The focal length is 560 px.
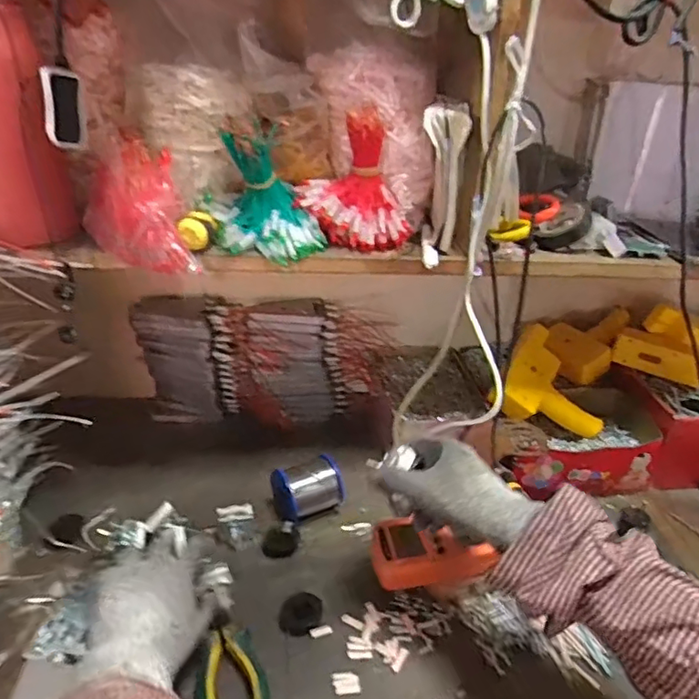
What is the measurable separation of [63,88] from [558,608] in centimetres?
51.3

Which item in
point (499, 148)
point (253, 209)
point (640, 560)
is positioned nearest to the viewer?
point (640, 560)

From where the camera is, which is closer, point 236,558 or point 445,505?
point 445,505

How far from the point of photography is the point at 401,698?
0.448m

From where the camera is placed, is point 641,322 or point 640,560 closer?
point 640,560

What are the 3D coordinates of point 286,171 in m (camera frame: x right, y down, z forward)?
(-0.061, -0.179, 0.597)

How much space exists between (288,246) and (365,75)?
0.177 metres

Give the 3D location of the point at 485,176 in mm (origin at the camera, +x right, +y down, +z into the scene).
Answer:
(125, -155, 512)

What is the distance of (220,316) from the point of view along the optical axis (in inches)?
30.80

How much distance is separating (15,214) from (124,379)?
39.9 centimetres

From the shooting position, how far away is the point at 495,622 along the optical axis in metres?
0.512

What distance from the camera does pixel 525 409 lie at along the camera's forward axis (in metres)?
0.700

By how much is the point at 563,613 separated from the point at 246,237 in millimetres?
408

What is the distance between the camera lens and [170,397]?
83.3 centimetres

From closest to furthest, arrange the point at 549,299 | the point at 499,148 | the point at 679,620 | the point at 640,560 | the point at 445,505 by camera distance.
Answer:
1. the point at 679,620
2. the point at 640,560
3. the point at 445,505
4. the point at 499,148
5. the point at 549,299

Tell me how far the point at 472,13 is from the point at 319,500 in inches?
19.15

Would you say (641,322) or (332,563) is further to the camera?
(641,322)

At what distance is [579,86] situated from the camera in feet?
2.405

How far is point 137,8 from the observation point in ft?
1.847

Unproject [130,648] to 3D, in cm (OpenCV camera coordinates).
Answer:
(-14.4, 19.9, 37.3)

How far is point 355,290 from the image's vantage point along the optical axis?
85.0 centimetres

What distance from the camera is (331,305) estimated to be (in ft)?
2.686

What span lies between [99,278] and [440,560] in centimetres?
62.1
